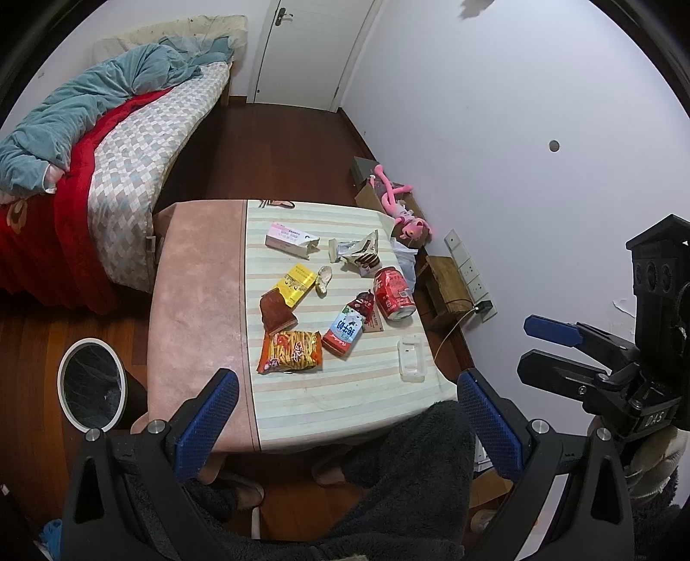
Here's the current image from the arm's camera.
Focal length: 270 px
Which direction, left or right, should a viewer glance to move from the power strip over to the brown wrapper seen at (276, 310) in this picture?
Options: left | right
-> left
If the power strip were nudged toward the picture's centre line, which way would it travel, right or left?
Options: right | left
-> left
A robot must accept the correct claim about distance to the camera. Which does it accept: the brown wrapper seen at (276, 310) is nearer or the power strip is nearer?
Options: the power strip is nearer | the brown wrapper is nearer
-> the brown wrapper is nearer
